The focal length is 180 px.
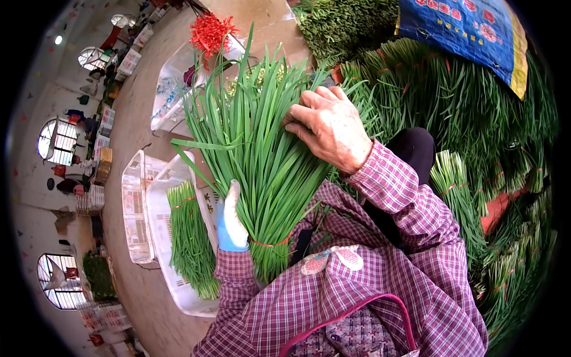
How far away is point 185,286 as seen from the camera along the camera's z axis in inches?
26.89

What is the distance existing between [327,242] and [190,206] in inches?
26.83

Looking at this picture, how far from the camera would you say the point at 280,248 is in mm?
364

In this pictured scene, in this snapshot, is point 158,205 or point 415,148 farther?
point 158,205

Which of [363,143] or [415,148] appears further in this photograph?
[415,148]

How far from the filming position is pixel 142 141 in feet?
4.92

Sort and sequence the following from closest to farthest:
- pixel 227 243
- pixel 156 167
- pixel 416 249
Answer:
pixel 416 249
pixel 227 243
pixel 156 167

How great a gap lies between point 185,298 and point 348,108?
3.228 ft

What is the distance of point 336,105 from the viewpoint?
207mm

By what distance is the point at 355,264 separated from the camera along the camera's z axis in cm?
25.5

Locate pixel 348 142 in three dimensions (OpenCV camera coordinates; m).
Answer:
(0.072, -0.038, 0.206)

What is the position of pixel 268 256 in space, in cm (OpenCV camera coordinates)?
(-3.9, 16.8, 34.9)

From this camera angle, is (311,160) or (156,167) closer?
(311,160)

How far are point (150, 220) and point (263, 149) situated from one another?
0.84 metres

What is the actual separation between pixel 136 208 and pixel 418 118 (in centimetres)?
176.7

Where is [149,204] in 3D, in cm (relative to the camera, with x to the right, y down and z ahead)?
(-73.7, 16.1, 75.7)

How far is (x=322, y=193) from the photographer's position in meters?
0.53

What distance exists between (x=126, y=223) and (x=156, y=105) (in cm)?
84.9

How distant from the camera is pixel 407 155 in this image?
0.33 m

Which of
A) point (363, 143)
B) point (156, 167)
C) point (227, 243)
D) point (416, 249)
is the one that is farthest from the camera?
point (156, 167)

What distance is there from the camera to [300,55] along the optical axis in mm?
769

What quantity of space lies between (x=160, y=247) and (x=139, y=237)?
0.48m

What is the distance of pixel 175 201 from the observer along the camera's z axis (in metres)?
0.83
